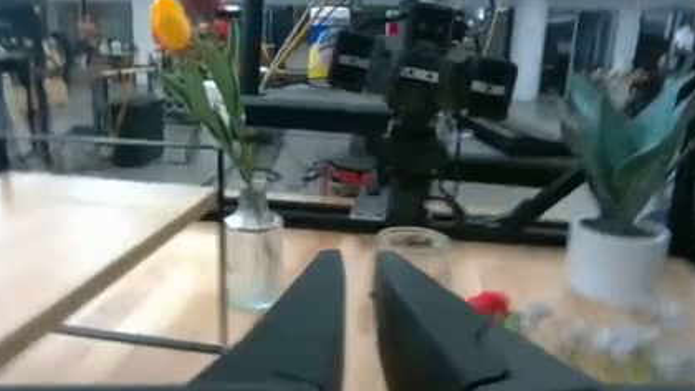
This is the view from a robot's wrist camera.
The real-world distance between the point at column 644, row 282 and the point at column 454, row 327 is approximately 596 mm.
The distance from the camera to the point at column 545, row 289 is 617 mm.
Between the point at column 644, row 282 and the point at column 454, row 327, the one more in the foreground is the point at column 454, row 327.
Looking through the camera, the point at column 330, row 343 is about 67 mm away.
